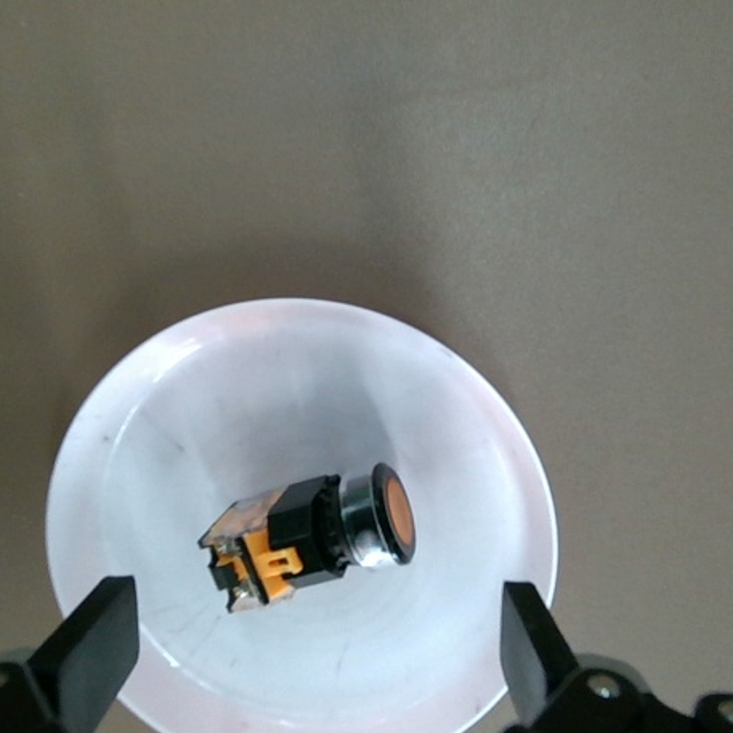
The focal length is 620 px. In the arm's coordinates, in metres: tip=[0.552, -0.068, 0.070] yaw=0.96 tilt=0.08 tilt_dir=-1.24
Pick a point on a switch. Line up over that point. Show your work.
Switch: at (316, 536)
Going straight down, the gripper lands at: (336, 537)
Offset right in the picture ≈ -0.006 m
Offset up in the picture ≈ 0.000 m
Picture right, in the arm's axes = (cos(yaw), sin(yaw)) = (cos(0.96), sin(0.96)) = (0.574, 0.819)
Picture up, in the arm's axes = (-sin(yaw), cos(yaw)) = (-0.819, 0.574)
Move = offset right × picture right + offset up × picture up = -0.006 × (0.574, 0.819) + 0.000 × (-0.819, 0.574) = (-0.003, -0.005) m
Goal = tip + move = (0.552, -0.068) + (-0.003, -0.005) = (0.549, -0.073) m
Length of the move = √((-0.003)² + (-0.005)²) = 0.006 m
Lined up before the move (within 0.02 m)? 0.006 < 0.02, so yes
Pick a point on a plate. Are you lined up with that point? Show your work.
Plate: at (121, 433)
Going straight down, the gripper lands at: (336, 537)
Offset right in the picture ≈ -0.083 m
Offset up in the picture ≈ 0.023 m
Picture right, in the arm's axes = (cos(yaw), sin(yaw)) = (cos(0.96), sin(0.96)) = (0.574, 0.819)
Picture up, in the arm's axes = (-sin(yaw), cos(yaw)) = (-0.819, 0.574)
Move = offset right × picture right + offset up × picture up = -0.083 × (0.574, 0.819) + 0.023 × (-0.819, 0.574) = (-0.066, -0.055) m
Goal = tip + move = (0.552, -0.068) + (-0.066, -0.055) = (0.486, -0.123) m
Length of the move = √((-0.066)² + (-0.055)²) = 0.086 m
Lined up (within 0.02 m)? 0.086 ≥ 0.02, so no
